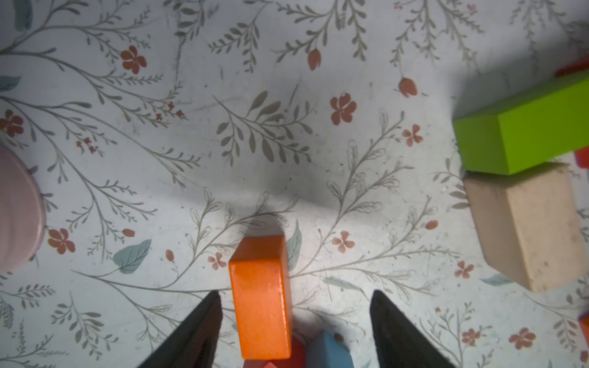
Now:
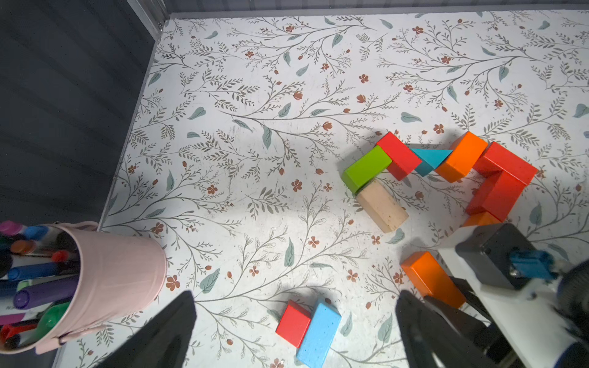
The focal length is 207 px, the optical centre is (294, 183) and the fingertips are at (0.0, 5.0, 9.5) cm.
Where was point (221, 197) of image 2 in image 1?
[155, 86]
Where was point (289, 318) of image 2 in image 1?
out of view
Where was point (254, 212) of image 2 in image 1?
[231, 148]
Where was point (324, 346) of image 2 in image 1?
out of view
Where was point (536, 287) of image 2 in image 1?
out of view
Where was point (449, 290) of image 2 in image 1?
out of view
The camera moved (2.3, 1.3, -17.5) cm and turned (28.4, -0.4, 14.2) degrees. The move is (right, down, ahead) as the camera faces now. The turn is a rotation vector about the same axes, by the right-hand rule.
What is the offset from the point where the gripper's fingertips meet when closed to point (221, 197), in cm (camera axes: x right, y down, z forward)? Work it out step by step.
Match in image 1: (155, 86)
Lens distortion: small
Corrected for the turn = (155, 86) rotated by (-28.4, 0.4, -14.2) degrees = (159, 228)
Shift in x = 159 - 221 = -62 px
Pixels from centre = 159 - 294 = -135 px
Depth = (focal length · move right - pixels from centre · move ahead) / shift = (207 · 2.3 - (-135) · (-17.5)) / (-62) = (476.1 - 2362.5) / (-62) = -1886.4 / (-62) = 30.4 cm
Right of the camera ≈ -10.7 cm
Down from the camera ≈ 1.9 cm
Offset = (right, down, depth) - fingertips = (-10.7, 1.9, 30.4) - (0.0, 5.0, 9.5) = (-10.7, -3.1, 20.9) cm
Would the fingertips close on that exact spot? no
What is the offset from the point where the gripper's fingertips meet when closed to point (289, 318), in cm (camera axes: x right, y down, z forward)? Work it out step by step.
Match in image 1: out of view, so can't triangulate
Depth by eye ≈ 23.0 cm
Right of the camera ≈ -0.6 cm
Down from the camera ≈ 14.1 cm
Offset = (right, down, depth) - fingertips = (-0.6, 14.1, 23.0) - (0.0, 5.0, 9.5) = (-0.6, 9.1, 13.5) cm
Would the fingertips close on that exact spot? no
